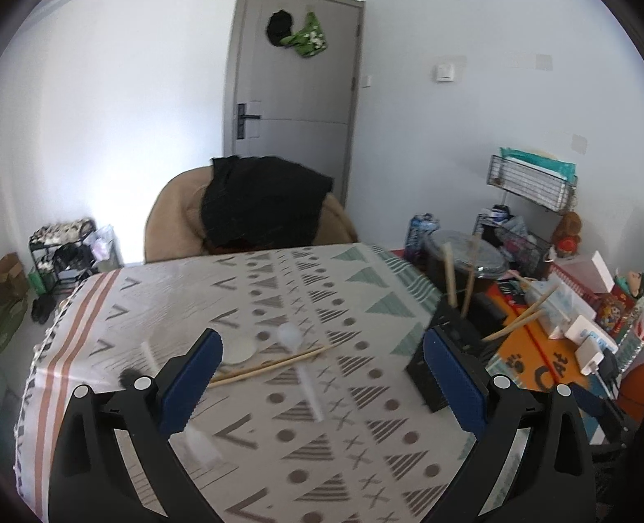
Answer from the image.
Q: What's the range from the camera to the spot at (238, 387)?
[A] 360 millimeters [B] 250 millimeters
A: [B] 250 millimeters
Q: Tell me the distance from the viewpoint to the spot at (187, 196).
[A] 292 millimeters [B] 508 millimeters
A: [B] 508 millimeters
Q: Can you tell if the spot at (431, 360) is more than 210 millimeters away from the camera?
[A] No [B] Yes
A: [A] No
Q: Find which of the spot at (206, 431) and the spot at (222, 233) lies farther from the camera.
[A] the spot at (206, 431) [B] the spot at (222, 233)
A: [B] the spot at (222, 233)
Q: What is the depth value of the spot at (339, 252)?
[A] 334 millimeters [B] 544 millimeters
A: [B] 544 millimeters
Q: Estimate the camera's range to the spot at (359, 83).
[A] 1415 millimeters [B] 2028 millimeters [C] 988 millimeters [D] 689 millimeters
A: [A] 1415 millimeters
